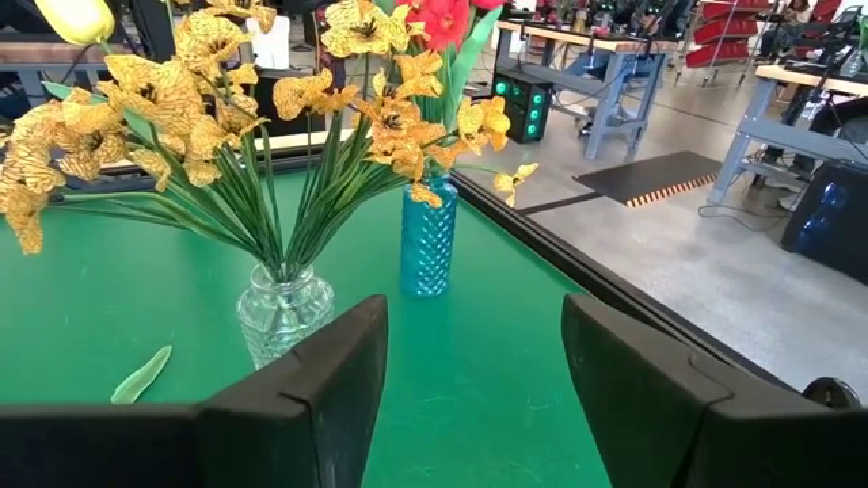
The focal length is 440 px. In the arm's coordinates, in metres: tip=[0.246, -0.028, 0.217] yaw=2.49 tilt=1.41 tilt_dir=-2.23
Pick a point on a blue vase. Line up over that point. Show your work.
Blue vase: pixel (427, 241)
Where the gripper would land: below the image
Error right in the image ≈ -0.011 m
Error up in the image ≈ 0.302 m
Image right, in the arm's axes = (cos(yaw), sin(yaw)) = (cos(2.49), sin(2.49)) = (-0.795, 0.606)
Image up, in the arm's axes = (-sin(yaw), cos(yaw)) = (-0.606, -0.795)
Move = error right × image right + error up × image up = -0.011 × (-0.795, 0.606) + 0.302 × (-0.606, -0.795) = (-0.174, -0.247) m
New position = tip + move = (0.246, -0.028) + (-0.174, -0.247) = (0.072, -0.275) m
Distance to move = √((-0.174)² + (-0.247)²) = 0.302 m
Lined up already (within 0.02 m)? 0.302 ≥ 0.02, so no
